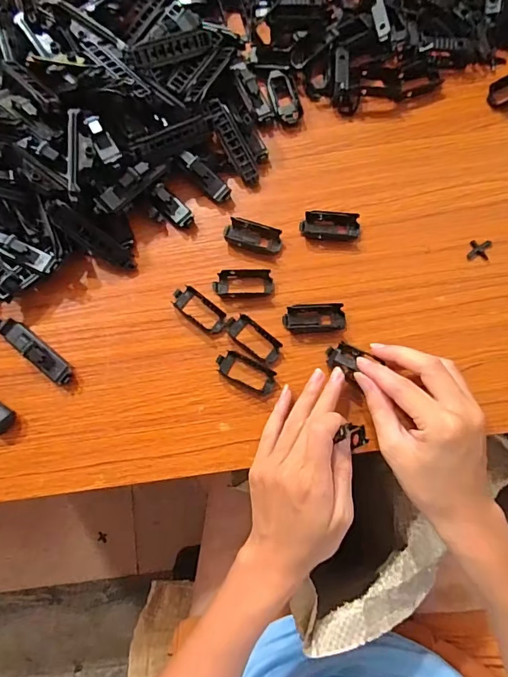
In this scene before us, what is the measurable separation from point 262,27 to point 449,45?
0.173 meters

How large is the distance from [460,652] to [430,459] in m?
0.295

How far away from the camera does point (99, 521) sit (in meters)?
0.944

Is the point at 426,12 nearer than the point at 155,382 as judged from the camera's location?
No

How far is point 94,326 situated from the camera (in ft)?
1.244

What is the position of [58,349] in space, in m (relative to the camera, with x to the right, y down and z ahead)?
(-0.166, 0.009, 0.374)

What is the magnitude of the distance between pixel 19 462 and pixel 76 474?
0.049 metres

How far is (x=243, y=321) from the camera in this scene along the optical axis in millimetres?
370

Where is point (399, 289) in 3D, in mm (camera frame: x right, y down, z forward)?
(122, -41, 372)

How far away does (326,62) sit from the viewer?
1.336 ft

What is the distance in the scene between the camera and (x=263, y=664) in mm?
426

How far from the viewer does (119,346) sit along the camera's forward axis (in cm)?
37.5

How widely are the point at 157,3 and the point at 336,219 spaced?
0.263 metres

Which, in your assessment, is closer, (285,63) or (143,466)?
(143,466)

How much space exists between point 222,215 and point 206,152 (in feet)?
0.195

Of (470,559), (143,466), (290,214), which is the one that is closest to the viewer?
(470,559)

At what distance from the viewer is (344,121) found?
40.7 centimetres

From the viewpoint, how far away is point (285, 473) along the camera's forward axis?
0.307m

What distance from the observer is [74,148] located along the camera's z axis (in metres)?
0.345

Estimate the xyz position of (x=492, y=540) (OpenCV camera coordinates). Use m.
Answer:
(0.154, 0.131, 0.286)

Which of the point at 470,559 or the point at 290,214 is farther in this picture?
the point at 290,214

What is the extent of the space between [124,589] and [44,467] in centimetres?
72.2

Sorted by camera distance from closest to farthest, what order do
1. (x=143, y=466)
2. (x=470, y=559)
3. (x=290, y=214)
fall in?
(x=470, y=559) → (x=143, y=466) → (x=290, y=214)
